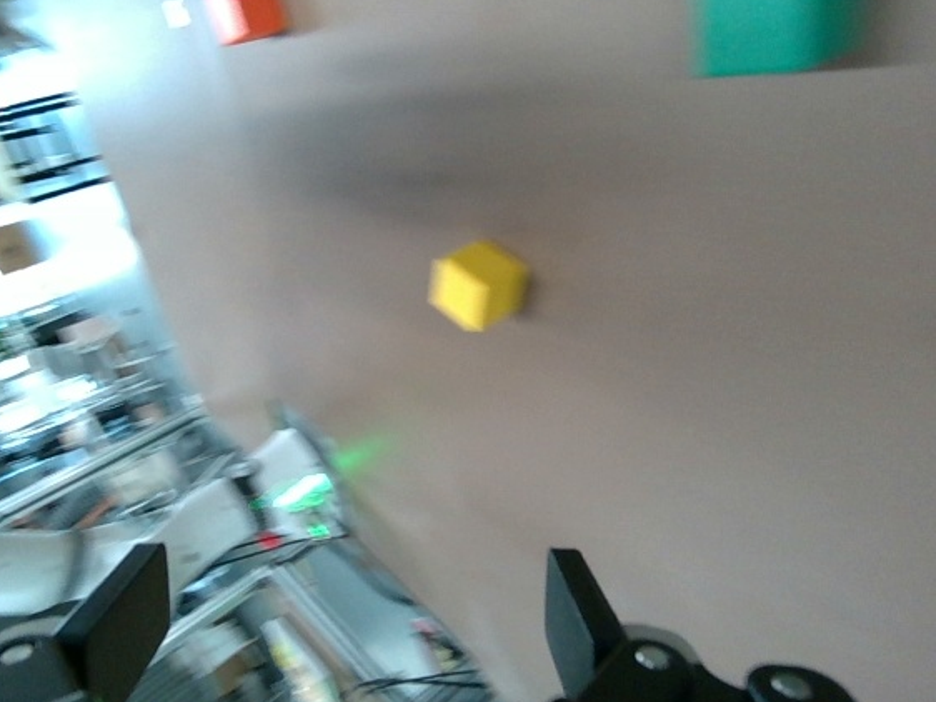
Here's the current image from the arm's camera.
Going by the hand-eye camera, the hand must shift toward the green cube up.
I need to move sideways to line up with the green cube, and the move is 16.7 cm to the right.
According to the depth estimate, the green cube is 26.6 cm from the camera.
